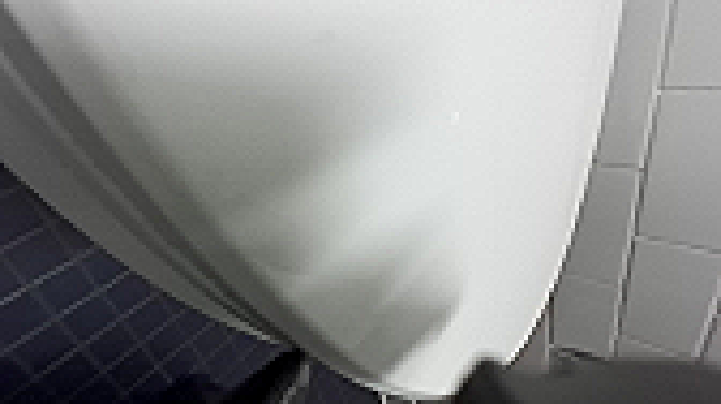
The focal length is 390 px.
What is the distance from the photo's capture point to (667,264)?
41.5 cm

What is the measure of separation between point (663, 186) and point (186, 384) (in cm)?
67.7

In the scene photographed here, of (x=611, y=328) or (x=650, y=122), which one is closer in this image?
(x=650, y=122)

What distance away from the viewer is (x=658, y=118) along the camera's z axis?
0.36 metres

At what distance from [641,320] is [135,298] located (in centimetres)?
65.5

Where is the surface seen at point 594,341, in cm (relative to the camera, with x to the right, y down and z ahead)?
(32.7, 17.7, 52.4)

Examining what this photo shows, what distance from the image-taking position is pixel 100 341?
50.3 centimetres

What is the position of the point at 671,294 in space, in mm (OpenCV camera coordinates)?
(353, 92, 427)

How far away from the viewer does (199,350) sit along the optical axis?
61.7 cm

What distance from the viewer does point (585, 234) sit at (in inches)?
17.97

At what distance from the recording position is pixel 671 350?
460mm

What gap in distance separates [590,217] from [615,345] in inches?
7.76

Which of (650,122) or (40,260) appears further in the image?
(40,260)

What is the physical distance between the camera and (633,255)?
0.43 meters

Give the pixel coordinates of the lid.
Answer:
[319,161]

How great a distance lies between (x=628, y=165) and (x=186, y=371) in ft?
2.16

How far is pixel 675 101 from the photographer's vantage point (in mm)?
342

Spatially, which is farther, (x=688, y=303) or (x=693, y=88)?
(x=688, y=303)
